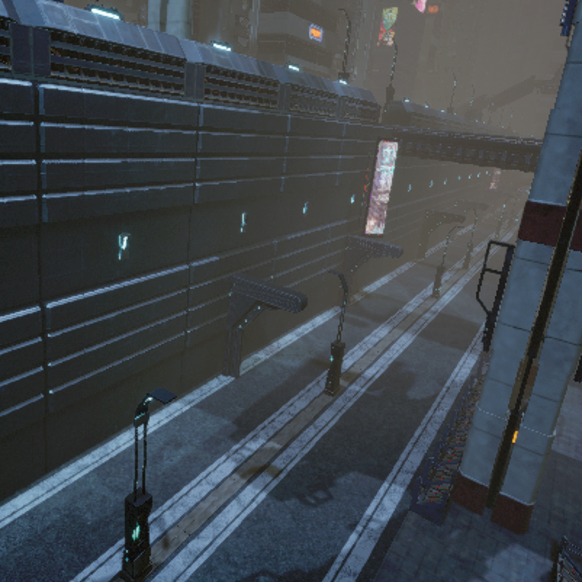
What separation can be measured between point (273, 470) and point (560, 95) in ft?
47.1

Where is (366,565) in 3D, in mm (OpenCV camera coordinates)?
(2058, 7570, 13833)

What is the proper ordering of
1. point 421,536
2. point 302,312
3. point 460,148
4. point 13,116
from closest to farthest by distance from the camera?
point 13,116 < point 421,536 < point 302,312 < point 460,148

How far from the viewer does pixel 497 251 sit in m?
53.2

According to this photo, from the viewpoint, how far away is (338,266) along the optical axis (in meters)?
30.4

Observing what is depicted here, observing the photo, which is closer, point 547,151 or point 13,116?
point 13,116

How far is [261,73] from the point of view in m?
19.1

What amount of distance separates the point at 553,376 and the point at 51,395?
14731mm

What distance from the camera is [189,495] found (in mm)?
15185

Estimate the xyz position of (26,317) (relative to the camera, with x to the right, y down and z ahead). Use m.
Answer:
(-7.32, 0.68, 12.57)

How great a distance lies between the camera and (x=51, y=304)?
518 inches

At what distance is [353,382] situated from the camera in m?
23.0

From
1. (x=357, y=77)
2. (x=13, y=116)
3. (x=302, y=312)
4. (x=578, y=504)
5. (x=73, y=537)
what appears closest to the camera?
(x=13, y=116)

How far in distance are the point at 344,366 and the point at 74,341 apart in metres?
13.9

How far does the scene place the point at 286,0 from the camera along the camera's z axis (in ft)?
112

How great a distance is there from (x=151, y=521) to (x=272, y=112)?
16.3m

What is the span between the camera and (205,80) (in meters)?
16.5

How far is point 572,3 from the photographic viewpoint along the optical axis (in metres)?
11.5

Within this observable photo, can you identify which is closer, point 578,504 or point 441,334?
point 578,504

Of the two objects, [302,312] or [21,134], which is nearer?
[21,134]

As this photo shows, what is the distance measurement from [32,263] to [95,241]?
2021 mm

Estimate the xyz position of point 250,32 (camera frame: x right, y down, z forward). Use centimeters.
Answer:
(-327, -2070, 3526)

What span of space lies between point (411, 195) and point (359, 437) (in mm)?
26882
